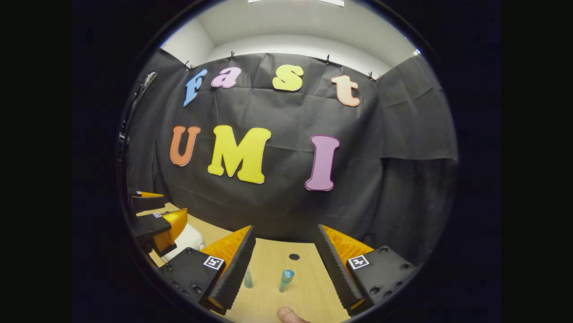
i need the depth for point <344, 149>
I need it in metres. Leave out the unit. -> 0.713
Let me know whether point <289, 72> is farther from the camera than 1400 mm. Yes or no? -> No.
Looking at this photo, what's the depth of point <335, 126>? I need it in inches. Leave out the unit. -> 27.6
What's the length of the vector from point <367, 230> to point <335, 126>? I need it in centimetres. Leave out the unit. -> 75.1
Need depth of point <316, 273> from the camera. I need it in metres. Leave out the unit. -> 0.494
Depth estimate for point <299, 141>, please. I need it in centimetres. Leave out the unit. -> 71.4
